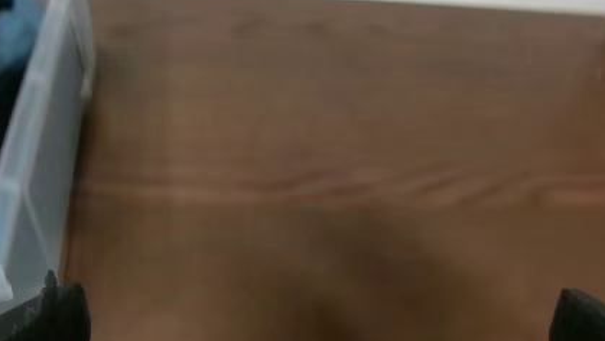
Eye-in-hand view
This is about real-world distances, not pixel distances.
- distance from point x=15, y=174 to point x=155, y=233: 15 cm.
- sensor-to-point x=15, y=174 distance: 22 cm.
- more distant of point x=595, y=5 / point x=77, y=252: Point x=595, y=5.
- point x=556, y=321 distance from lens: 10 cm.
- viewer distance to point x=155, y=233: 36 cm.
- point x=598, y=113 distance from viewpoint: 51 cm.
